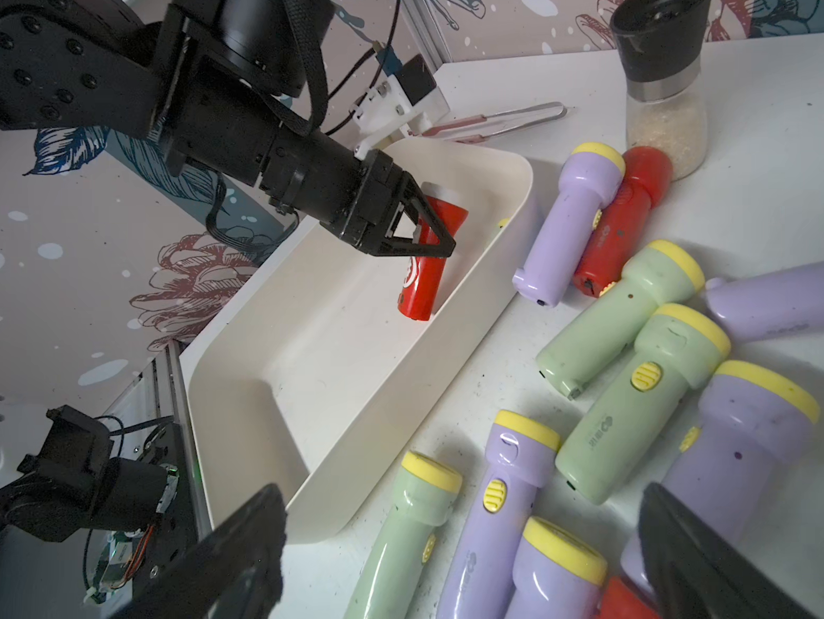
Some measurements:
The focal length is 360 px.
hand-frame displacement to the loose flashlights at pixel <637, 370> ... right by 0.104 m, down by 0.043 m, forward by 0.112 m
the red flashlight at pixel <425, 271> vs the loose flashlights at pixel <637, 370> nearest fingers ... loose flashlights
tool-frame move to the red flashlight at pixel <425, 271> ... left by 0.037 m, down by 0.039 m, forward by 0.245 m
